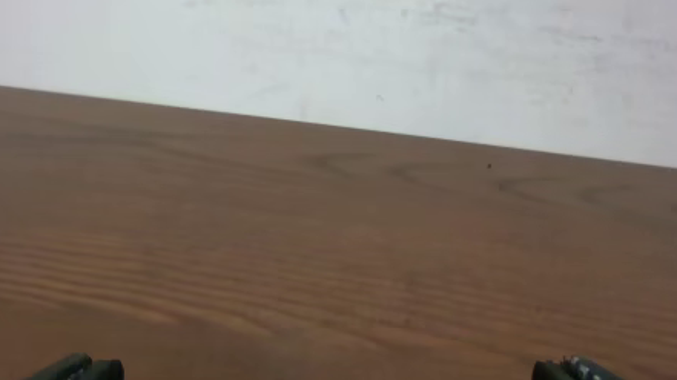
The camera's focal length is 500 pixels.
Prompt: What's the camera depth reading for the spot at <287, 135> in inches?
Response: 22.9

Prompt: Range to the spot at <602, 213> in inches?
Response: 19.5

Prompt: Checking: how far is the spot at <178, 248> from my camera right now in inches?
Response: 15.0

